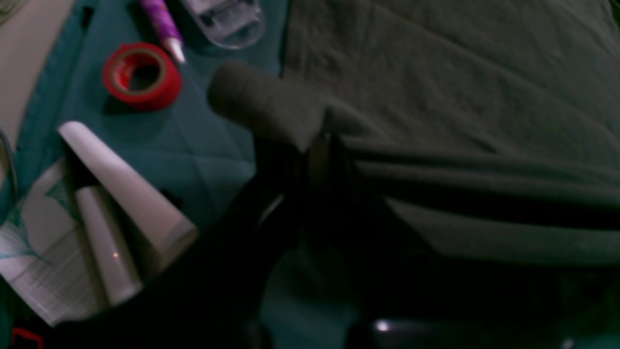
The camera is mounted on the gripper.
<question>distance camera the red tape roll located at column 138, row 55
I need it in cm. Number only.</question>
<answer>18.7</answer>
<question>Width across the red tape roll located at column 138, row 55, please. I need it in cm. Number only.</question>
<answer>5.2</answer>
